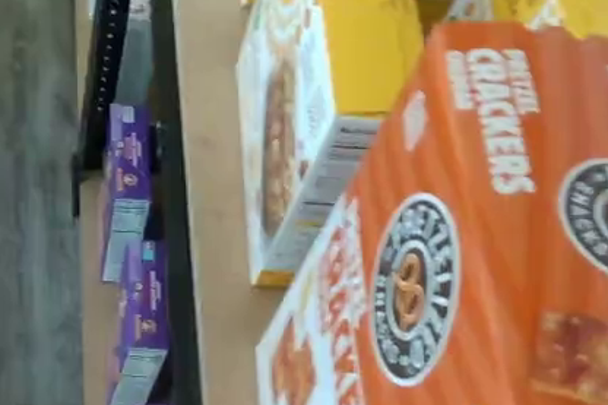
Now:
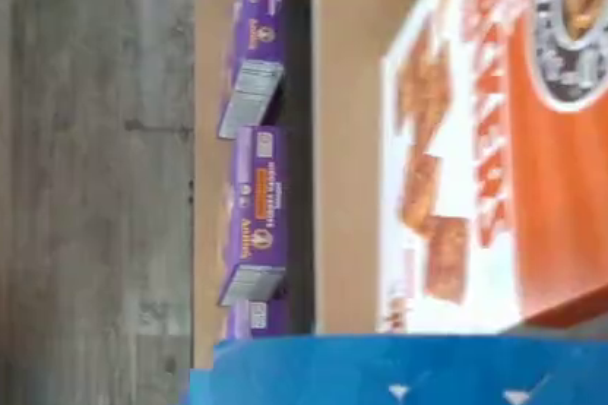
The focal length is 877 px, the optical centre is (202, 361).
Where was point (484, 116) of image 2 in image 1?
[343, 390]
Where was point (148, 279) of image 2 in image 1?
out of view
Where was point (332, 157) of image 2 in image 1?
out of view
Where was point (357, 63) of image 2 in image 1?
[234, 351]
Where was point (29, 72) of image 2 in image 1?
out of view
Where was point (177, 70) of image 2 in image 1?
[66, 360]
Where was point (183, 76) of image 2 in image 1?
[71, 365]
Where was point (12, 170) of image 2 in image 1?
out of view
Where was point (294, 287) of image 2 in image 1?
out of view
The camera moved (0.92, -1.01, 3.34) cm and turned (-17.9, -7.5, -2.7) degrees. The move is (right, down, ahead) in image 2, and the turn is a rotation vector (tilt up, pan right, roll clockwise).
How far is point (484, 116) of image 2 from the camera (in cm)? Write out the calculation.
Same point in image 1: (343, 390)
Lens distortion: small
With the camera's turn undone = (343, 390) rotated by (17.9, 7.5, 2.7) degrees = (478, 116)
Parallax in x = 478 − 484 = -6 px, too small to triangulate
Depth by eye ≈ 25.2 cm
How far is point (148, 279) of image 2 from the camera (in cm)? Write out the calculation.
Same point in image 1: out of view, so can't triangulate
Depth by eye ≈ 108.0 cm
